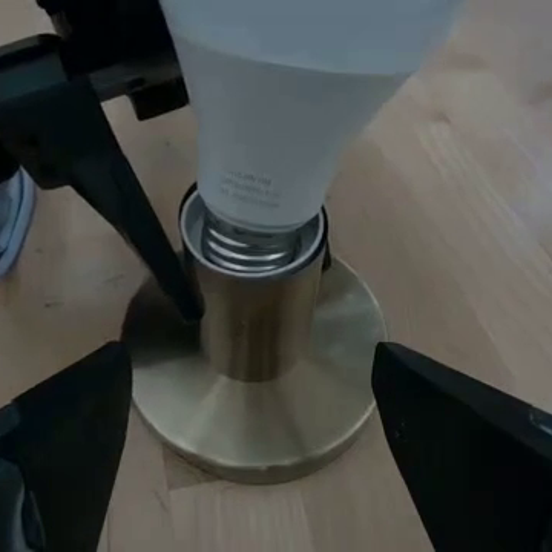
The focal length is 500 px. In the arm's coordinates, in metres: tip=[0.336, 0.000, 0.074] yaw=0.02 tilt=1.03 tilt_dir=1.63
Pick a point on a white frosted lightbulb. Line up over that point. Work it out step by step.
White frosted lightbulb: at (299, 92)
Spot straight below the gripper: (249, 462)
Gap right in the image ≈ 0.011 m
Gap up in the image ≈ 0.027 m
Image right, in the arm's axes = (cos(yaw), sin(yaw)) = (cos(0.02), sin(0.02)) = (1.000, 0.020)
Image up, in the arm's axes = (-sin(yaw), cos(yaw)) = (-0.020, 1.000)
Move = gap right × image right + gap up × image up = 0.011 × (1.000, 0.020) + 0.027 × (-0.020, 1.000) = (0.010, 0.027) m
Target = tip + move = (0.336, 0.000) + (0.010, 0.027) = (0.346, 0.027) m
Length of the move = √(0.010² + 0.027²) = 0.029 m
Lined up before moving (within 0.02 m)? 0.029 ≥ 0.02, so no
